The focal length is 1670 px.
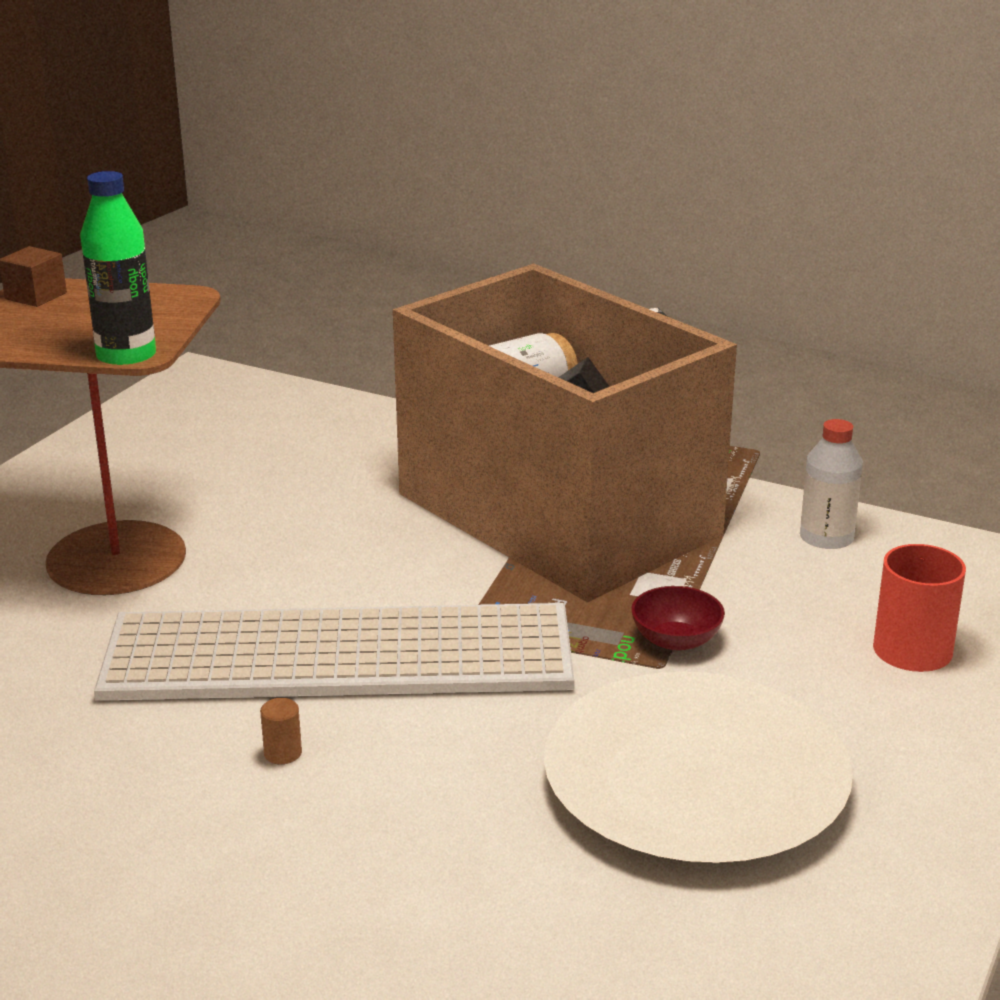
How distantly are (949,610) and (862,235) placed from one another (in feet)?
8.71

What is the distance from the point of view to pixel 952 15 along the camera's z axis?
3699mm

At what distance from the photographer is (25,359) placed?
152.3cm

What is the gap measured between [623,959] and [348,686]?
40.0cm

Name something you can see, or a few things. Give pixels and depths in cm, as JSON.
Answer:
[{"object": "bottle", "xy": [116, 275], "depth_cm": 147.1}, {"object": "bowl", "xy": [677, 616], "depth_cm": 161.9}]

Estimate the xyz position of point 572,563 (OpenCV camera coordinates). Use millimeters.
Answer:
(72, 63, 1652)

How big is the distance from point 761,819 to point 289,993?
0.41 meters

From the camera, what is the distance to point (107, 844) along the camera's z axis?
1344 mm

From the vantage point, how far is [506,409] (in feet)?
5.42

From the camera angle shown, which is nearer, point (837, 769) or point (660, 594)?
point (837, 769)

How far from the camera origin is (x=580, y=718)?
57.38 inches

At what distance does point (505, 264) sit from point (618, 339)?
2912 mm

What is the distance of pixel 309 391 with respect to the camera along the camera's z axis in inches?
82.34

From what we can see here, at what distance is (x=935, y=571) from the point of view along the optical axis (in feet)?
5.17

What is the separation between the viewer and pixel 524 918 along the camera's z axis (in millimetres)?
1269

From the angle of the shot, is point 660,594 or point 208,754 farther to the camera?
point 660,594

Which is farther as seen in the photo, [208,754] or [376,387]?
[376,387]

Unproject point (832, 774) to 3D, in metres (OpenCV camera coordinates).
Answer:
(0.277, 0.228, 1.390)
